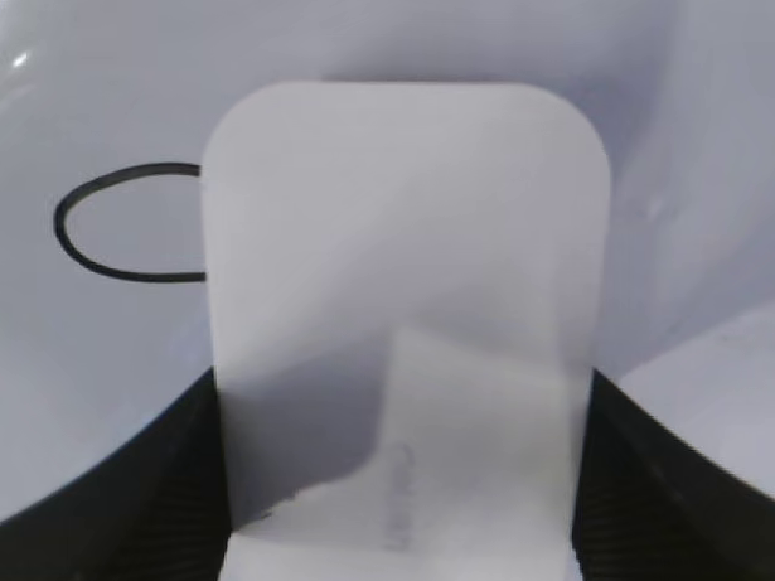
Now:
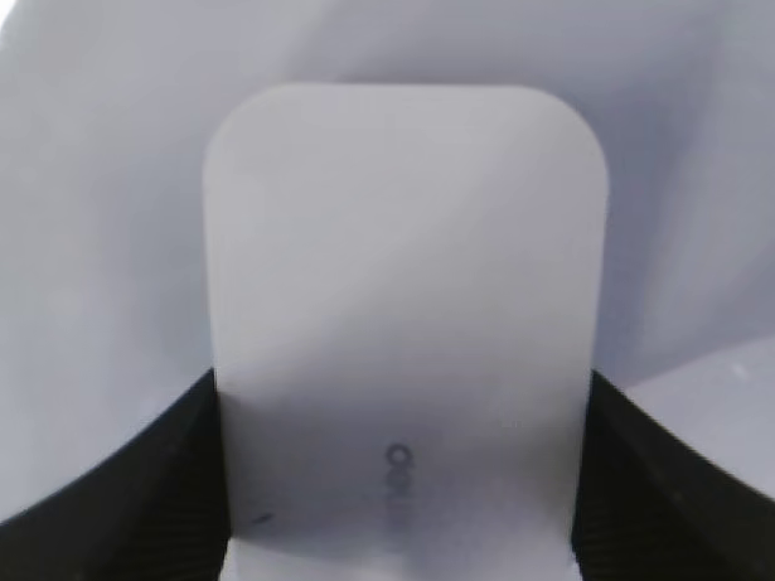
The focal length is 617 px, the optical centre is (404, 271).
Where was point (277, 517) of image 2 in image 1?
moved
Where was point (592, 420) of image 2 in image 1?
on the gripper
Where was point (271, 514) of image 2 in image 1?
moved
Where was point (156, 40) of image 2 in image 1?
out of view
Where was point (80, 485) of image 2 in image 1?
on the gripper
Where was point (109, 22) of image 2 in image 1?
out of view
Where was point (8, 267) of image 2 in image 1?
out of view
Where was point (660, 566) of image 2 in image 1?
on the gripper
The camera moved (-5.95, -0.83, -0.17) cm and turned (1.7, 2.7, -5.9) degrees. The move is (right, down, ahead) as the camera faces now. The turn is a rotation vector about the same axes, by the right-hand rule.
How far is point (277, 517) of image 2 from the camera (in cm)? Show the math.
Match in image 1: it moved, so can't triangulate
Depth ~ 10.8 cm
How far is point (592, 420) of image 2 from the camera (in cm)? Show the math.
Match in image 1: it moves with the camera, so can't triangulate
Depth ~ 9.7 cm
